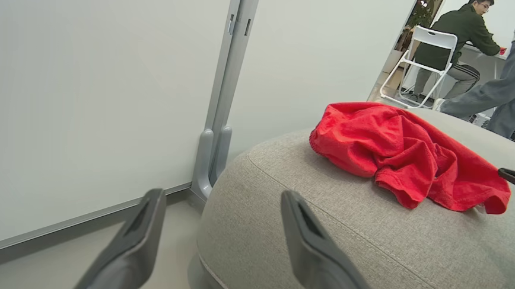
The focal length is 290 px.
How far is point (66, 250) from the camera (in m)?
0.621
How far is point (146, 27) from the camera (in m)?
0.496
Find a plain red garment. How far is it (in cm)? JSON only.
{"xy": [371, 137], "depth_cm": 38.5}
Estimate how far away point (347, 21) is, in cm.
90.7
